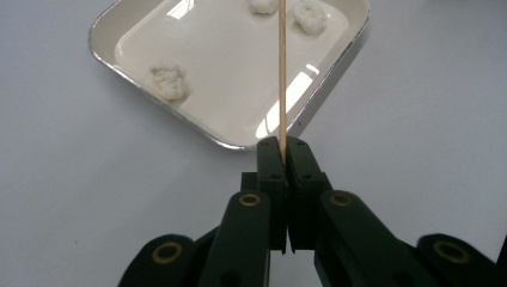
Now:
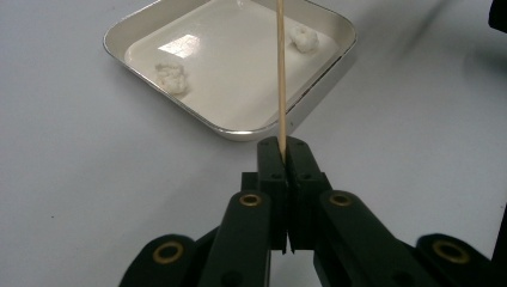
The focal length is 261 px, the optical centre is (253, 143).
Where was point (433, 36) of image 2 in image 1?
out of view
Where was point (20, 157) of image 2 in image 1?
[32, 181]
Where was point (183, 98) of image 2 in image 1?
[184, 102]
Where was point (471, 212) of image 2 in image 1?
[483, 211]
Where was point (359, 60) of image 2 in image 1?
[372, 37]
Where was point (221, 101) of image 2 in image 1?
[224, 102]
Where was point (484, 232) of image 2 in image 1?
[495, 232]
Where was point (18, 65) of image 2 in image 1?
[5, 73]
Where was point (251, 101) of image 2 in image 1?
[256, 99]
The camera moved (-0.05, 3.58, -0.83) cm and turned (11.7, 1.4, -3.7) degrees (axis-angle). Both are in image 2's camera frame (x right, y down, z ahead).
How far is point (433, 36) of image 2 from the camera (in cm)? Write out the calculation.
In image 1: out of view, so can't triangulate
Estimated depth ≈ 23.3 cm
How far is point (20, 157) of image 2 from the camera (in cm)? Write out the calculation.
In image 1: (32, 181)
Lens distortion: small
With the camera's turn undone = (32, 181) rotated by (-11.7, -1.4, 3.7) degrees = (6, 223)
Parallax in y = 223 − 157 = 66 px
Pixels from centre = 223 − 143 = 80 px
Depth = (focal length × move down − pixels from centre × move ahead) / parallax = (261 × 3.58 − 80 × (-0.83)) / 66 = (934.38 − (-66.4)) / 66 = 1000.78 / 66 = 15.2 cm
